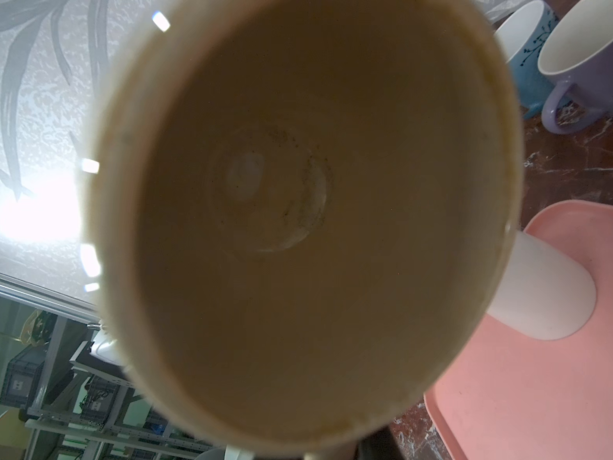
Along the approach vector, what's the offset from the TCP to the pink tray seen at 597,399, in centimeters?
Estimated 6.7 centimeters.
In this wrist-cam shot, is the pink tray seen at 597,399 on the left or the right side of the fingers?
Right.
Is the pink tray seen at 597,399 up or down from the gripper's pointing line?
Move down.
